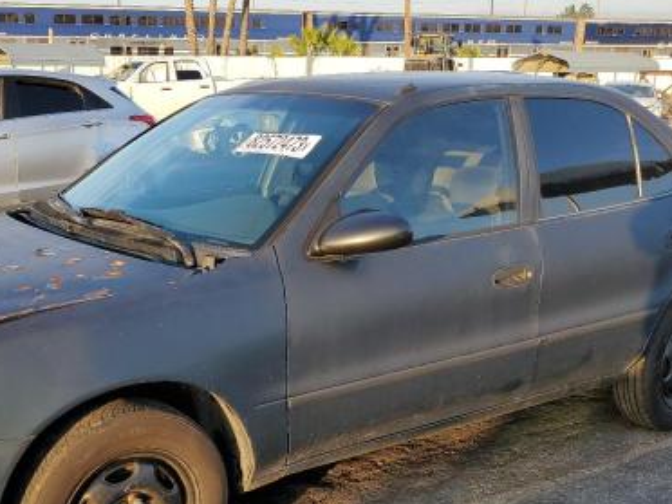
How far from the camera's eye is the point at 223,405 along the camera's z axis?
2.99 metres

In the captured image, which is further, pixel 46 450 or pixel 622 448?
pixel 622 448

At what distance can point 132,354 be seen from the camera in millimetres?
2739

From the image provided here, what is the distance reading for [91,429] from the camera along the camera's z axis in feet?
8.71

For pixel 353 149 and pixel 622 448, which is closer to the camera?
pixel 353 149

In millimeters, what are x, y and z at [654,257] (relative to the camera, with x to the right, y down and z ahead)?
(1366, 29, 4282)

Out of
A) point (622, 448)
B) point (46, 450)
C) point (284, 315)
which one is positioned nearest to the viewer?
point (46, 450)

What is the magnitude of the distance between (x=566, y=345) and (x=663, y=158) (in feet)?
3.58

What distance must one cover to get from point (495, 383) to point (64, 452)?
71.2 inches

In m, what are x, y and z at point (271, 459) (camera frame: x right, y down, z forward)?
(-0.21, 0.69, 3.16)

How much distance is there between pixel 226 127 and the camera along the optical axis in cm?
393

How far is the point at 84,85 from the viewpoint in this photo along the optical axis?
936 cm

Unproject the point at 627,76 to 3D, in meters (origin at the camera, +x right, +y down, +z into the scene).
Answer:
(11.06, -6.63, 38.36)

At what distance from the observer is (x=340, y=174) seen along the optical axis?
11.1 feet

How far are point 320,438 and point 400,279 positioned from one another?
2.04ft

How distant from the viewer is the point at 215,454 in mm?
2969

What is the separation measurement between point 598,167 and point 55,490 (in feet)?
8.84

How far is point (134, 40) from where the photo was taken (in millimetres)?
52102

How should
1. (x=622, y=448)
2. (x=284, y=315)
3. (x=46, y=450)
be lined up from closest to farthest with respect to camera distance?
(x=46, y=450)
(x=284, y=315)
(x=622, y=448)

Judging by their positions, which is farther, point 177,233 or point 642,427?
point 642,427

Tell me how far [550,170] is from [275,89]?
118cm

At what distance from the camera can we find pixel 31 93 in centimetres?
889

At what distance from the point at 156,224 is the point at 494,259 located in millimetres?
1272
